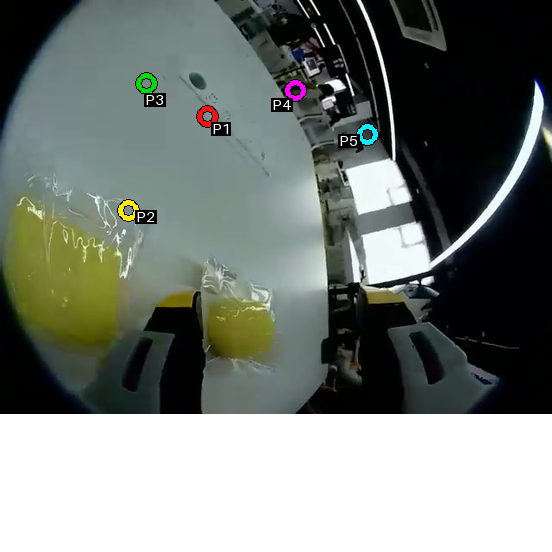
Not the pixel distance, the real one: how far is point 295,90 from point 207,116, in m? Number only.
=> 2.46
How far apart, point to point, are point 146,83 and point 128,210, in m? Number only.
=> 0.16
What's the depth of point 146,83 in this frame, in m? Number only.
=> 0.14
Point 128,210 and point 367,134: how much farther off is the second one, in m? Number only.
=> 5.53
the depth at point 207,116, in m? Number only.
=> 0.25
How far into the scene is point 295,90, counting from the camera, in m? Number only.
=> 2.18
